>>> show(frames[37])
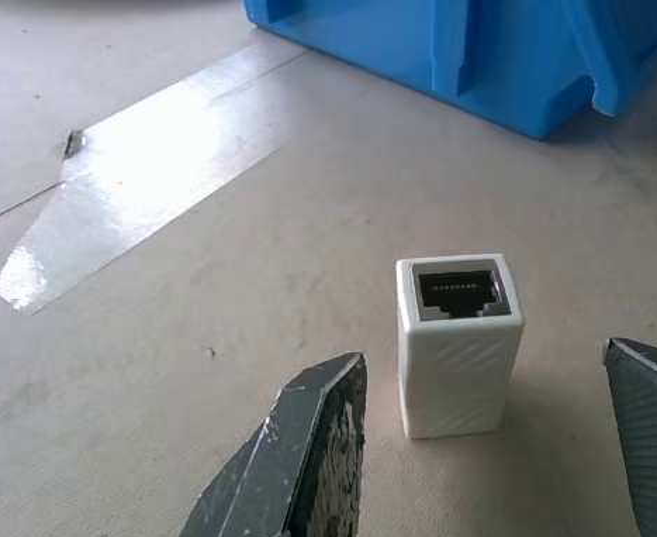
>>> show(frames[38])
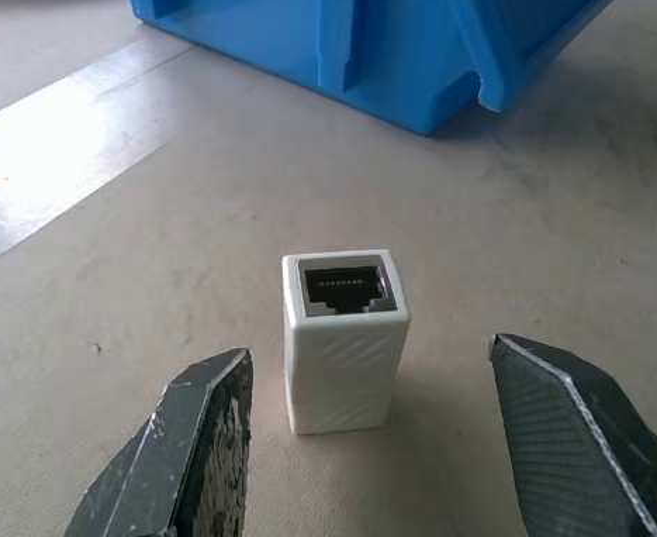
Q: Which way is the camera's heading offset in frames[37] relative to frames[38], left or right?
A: left
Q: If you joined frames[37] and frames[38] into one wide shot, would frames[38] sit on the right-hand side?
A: yes
